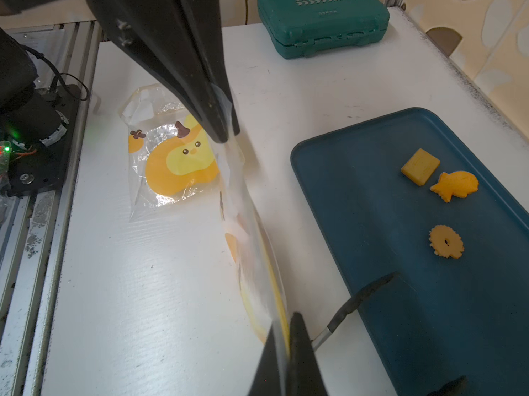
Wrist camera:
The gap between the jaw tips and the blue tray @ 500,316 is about 304 millimetres.
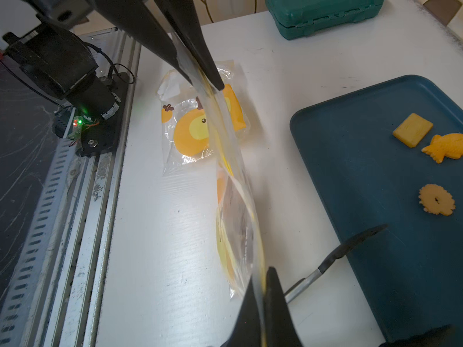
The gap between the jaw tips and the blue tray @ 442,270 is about 255 millimetres.
